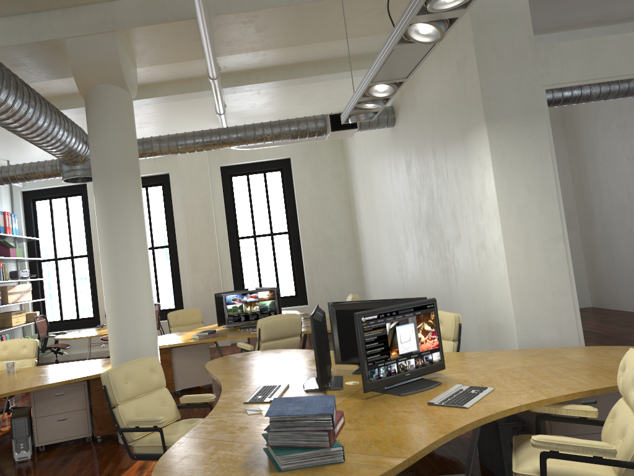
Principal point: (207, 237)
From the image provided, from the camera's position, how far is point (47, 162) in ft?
29.7

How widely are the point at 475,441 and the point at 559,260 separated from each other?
7.14ft

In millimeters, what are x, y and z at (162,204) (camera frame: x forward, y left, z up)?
(19213, 1567, 1159)

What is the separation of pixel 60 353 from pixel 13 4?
684cm

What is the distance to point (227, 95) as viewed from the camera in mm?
8894

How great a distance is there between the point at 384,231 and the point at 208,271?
4.05m

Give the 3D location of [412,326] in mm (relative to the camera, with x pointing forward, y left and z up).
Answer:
(3742, -1395, -605)

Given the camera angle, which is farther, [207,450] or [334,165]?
[334,165]

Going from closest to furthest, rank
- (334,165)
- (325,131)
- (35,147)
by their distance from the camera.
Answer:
(325,131), (35,147), (334,165)

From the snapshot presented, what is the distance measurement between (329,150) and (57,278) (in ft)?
22.4

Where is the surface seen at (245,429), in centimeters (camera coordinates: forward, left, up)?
(315, -22, -110)

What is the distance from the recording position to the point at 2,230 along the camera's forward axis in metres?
10.8

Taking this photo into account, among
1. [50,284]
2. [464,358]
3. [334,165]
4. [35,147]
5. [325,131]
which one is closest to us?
[464,358]

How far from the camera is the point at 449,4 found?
281 centimetres

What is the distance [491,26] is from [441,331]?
2.92m

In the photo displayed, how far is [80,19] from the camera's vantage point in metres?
5.50

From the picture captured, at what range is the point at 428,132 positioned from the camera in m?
6.70

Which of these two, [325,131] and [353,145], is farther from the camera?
[353,145]

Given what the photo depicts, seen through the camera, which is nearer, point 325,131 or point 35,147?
point 325,131

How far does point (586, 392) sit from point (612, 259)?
9.51 meters

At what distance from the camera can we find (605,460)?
253 cm

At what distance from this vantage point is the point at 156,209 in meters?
19.2

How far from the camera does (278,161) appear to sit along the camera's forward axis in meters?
12.4
